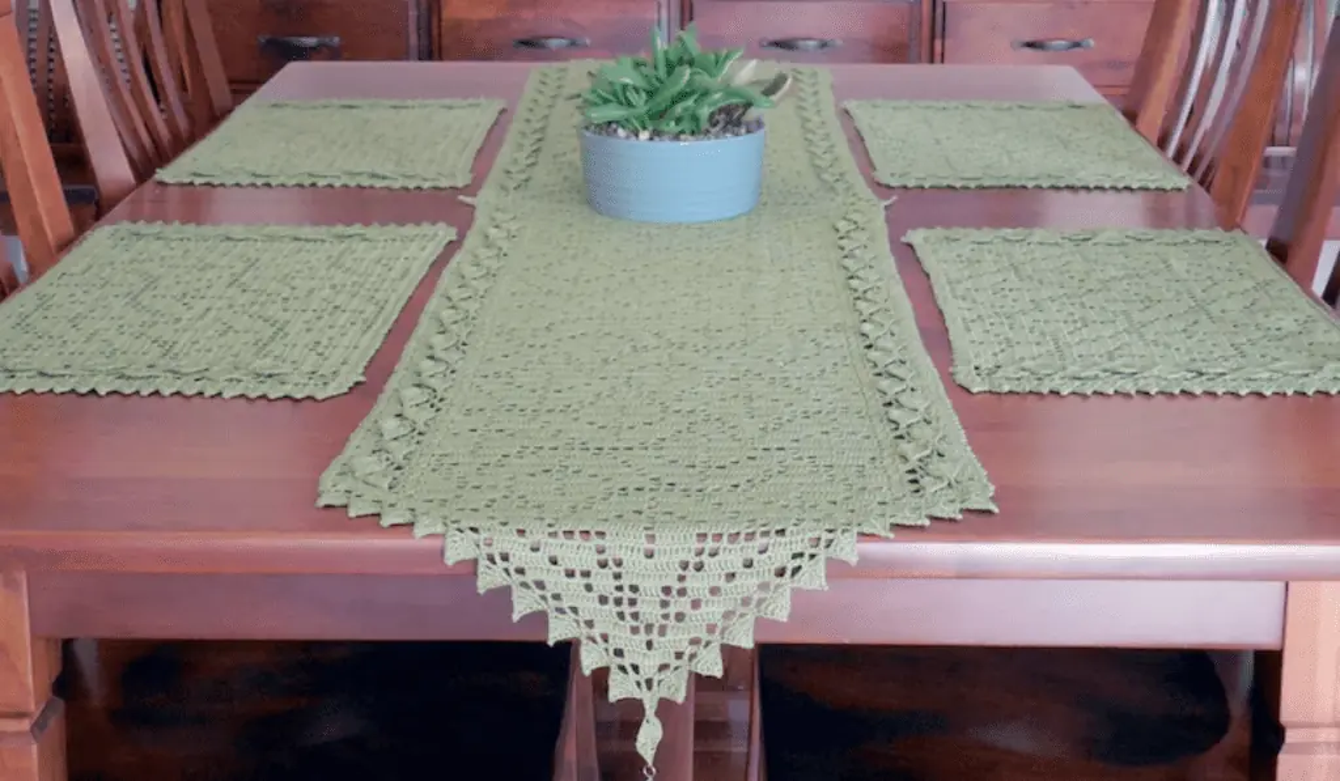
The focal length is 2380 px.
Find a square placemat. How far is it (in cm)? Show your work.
Position in the image: (342, 145)
Endpoints: (160, 172), (487, 134)
Size in pixels = √((487 − 160)² + (172 − 134)²) = 329 px
Physical size ≈ 36.7 cm
Distance = focal length × physical size ÷ size in pixels = 2380 × 36.7 ÷ 329 = 265.5 cm
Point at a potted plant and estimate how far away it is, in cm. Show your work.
Position in the image: (677, 132)
Endpoints: (586, 183), (784, 73)
Size in pixels = √((784 − 586)² + (183 − 73)²) = 227 px
Physical size ≈ 22.0 cm
Distance = focal length × physical size ÷ size in pixels = 2380 × 22.0 ÷ 227 = 230.7 cm
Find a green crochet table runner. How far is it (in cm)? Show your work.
Position in the image: (662, 400)
Endpoints: (319, 503), (914, 326)
Size in pixels = √((914 − 319)² + (503 − 326)²) = 621 px
Physical size ≈ 49.1 cm
Distance = focal length × physical size ÷ size in pixels = 2380 × 49.1 ÷ 621 = 188.2 cm
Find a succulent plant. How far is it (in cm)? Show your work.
Position in the image: (678, 90)
Endpoints: (581, 96), (788, 85)
Size in pixels = √((788 − 581)² + (96 − 85)²) = 207 px
Physical size ≈ 20.0 cm
Distance = focal length × physical size ÷ size in pixels = 2380 × 20.0 ÷ 207 = 230.0 cm
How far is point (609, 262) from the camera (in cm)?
222.4
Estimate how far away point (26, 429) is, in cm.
186.7
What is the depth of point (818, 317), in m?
2.07
